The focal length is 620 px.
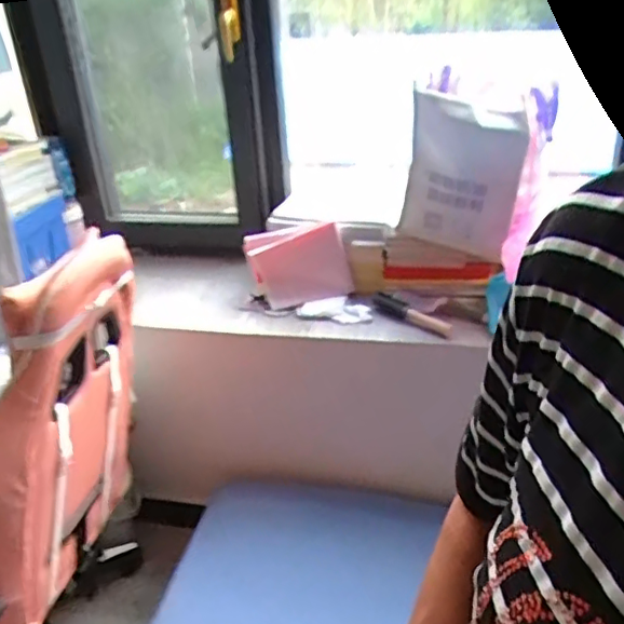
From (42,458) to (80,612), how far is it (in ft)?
2.220

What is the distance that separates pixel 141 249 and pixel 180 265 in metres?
0.118

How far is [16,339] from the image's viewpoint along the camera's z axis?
2.909 feet

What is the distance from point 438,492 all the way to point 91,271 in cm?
120.5

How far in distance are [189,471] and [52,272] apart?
0.801 m

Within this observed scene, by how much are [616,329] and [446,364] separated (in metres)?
1.613

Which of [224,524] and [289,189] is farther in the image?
[289,189]

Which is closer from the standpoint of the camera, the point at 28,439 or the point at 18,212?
the point at 28,439

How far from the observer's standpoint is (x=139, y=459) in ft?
5.120

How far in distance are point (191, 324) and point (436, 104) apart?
0.800 meters

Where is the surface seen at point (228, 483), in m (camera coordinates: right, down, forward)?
(-0.224, 0.458, 1.666)

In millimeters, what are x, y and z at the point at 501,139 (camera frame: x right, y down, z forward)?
(428, -389, 1406)

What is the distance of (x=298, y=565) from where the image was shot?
1480 millimetres

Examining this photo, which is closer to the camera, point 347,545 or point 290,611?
point 290,611

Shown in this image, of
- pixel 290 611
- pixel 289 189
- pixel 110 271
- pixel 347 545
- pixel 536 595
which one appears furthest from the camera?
pixel 289 189

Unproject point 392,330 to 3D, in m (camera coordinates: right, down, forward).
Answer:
(0.189, 0.044, 1.466)

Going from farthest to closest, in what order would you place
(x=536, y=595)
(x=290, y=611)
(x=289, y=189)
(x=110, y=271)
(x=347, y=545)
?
(x=289, y=189) > (x=347, y=545) > (x=290, y=611) > (x=110, y=271) > (x=536, y=595)

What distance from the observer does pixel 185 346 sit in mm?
1483

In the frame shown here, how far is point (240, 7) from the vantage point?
1.854 meters

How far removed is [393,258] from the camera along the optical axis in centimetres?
162.6

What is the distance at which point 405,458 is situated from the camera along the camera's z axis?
1793 mm

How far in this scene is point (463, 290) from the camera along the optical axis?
1567 millimetres

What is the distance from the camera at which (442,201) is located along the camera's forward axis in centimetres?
147.0
